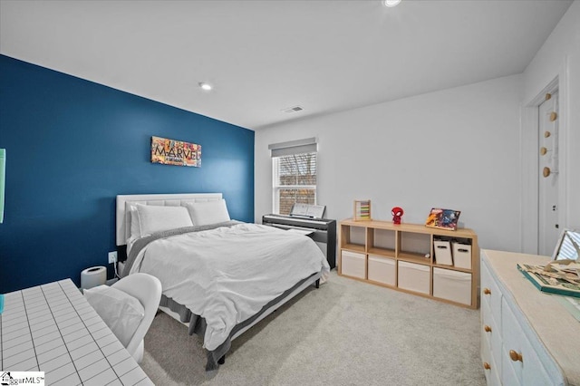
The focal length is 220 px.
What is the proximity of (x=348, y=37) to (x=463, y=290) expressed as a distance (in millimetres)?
2771

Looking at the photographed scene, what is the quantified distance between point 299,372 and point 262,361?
29 cm

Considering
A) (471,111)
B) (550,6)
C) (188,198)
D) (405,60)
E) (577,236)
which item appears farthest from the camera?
(188,198)

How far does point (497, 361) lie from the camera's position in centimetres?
112

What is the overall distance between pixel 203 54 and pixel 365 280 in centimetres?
323

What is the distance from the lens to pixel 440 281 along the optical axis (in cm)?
252

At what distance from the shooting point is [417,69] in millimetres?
2340

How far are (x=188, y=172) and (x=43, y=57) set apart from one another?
1917 mm

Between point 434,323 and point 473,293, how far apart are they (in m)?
0.65

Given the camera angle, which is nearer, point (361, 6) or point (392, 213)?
point (361, 6)

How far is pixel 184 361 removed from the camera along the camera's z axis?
162cm

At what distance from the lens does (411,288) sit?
271 cm

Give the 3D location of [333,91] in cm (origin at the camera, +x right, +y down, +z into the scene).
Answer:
(55, -131, 286)

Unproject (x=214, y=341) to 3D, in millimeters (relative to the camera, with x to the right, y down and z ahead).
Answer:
(-495, 968, 1459)

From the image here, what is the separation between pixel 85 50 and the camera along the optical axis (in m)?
2.03

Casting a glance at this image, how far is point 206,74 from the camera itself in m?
2.46

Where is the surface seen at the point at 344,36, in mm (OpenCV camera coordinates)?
(454, -1293, 1847)

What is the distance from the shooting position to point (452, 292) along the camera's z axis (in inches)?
96.7

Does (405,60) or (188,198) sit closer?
(405,60)

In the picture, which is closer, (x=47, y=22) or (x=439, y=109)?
(x=47, y=22)

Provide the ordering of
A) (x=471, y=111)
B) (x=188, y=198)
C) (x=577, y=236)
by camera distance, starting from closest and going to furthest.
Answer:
(x=577, y=236)
(x=471, y=111)
(x=188, y=198)

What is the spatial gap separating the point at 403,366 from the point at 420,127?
2687 mm

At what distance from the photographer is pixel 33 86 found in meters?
2.26
